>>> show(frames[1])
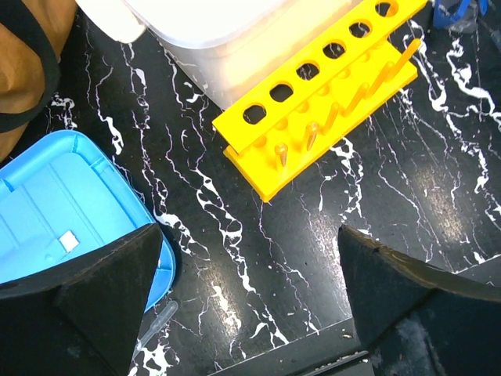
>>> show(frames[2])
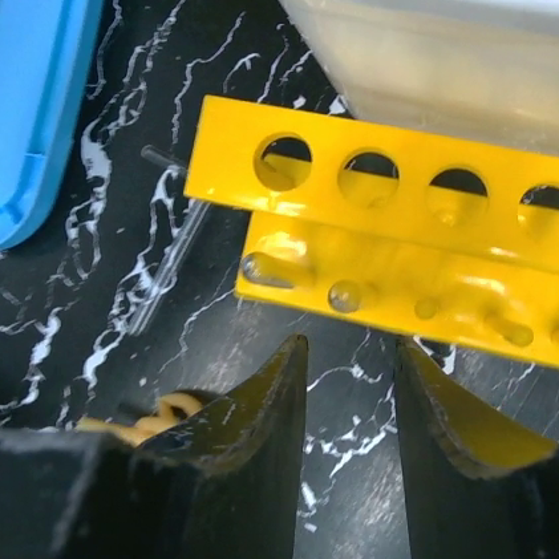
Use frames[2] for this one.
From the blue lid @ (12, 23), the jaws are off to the right as seen in the photo.
